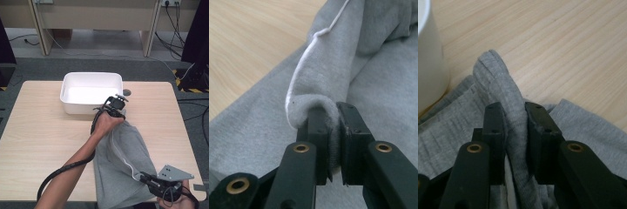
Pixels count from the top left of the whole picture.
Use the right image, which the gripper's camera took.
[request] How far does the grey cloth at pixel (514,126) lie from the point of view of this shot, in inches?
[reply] In this image, the depth of the grey cloth at pixel (514,126) is roughly 3.7 in.
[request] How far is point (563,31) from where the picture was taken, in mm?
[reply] In this image, the depth of point (563,31) is roughly 227 mm.
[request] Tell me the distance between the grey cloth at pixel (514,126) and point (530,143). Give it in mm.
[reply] The real-world distance between the grey cloth at pixel (514,126) and point (530,143) is approximately 12 mm.
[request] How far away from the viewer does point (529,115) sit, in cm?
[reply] Point (529,115) sits 9.4 cm from the camera.
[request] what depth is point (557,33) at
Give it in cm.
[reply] The distance between the lens and point (557,33) is 22.5 cm.
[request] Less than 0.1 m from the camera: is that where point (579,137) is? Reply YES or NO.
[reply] NO.
